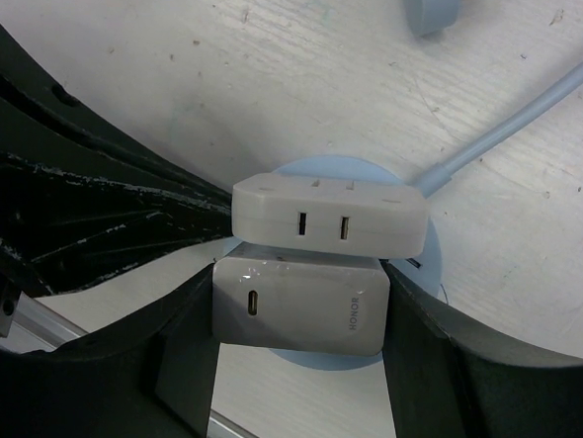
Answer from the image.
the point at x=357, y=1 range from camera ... 184 mm
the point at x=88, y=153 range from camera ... 128 mm
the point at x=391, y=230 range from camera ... 114 mm
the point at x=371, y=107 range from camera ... 189 mm
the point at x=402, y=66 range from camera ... 183 mm
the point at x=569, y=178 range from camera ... 174 mm
